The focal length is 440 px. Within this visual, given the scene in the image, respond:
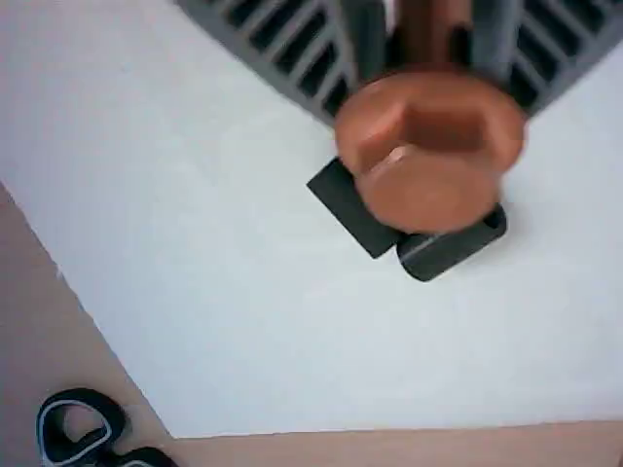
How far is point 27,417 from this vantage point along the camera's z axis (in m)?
0.198

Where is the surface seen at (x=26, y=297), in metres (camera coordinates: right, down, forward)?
(-0.136, 0.030, 0.211)

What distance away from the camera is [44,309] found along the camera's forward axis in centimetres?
21.3

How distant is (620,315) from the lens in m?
0.156

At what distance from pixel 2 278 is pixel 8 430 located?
0.226 ft

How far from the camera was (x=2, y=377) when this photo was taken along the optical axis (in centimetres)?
20.2

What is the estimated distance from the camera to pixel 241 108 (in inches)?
6.56

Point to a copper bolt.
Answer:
(428, 160)

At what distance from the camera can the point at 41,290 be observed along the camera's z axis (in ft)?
0.701

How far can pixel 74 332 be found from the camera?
21.6 centimetres

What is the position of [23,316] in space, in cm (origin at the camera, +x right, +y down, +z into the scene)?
(-13.7, 3.9, 20.9)

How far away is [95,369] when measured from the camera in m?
0.217
